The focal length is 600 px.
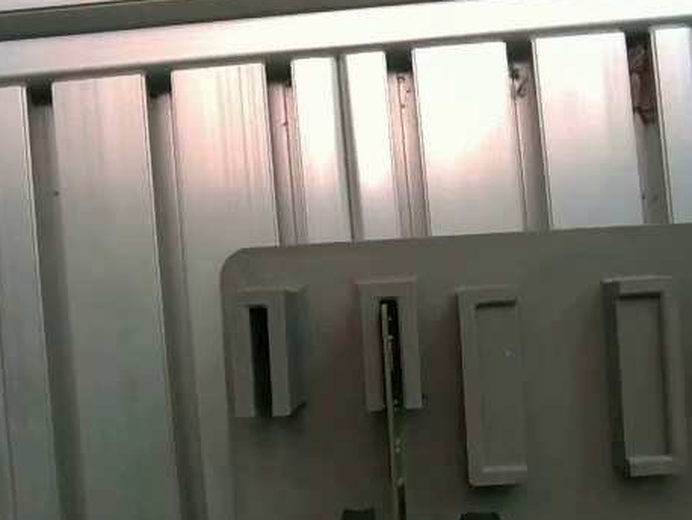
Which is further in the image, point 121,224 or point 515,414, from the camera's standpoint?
point 121,224

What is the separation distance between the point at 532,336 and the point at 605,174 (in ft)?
0.196

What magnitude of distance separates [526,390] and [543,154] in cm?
7.7

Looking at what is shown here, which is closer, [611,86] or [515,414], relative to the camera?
[515,414]

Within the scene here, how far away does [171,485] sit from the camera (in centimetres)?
19.3

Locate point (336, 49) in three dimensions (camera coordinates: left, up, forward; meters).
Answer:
(0.003, 0.069, 0.203)

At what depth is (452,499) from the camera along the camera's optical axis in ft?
0.587

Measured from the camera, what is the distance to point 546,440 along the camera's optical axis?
179 millimetres

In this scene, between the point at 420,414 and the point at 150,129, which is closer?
the point at 420,414

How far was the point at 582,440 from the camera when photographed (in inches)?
7.00

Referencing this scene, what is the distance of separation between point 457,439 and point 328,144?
0.103m

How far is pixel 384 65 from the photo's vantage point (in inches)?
7.95

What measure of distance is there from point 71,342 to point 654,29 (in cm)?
21.9

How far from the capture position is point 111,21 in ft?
0.686

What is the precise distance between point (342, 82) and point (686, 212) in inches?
4.76

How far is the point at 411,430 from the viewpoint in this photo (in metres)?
0.182

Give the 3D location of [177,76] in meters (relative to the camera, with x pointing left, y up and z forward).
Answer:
(0.055, 0.060, 0.205)

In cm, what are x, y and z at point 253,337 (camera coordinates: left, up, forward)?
(2.5, -2.2, 16.6)

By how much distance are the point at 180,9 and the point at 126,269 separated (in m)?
0.088

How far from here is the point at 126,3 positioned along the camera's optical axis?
20.7 centimetres

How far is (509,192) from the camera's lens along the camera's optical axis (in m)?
0.195
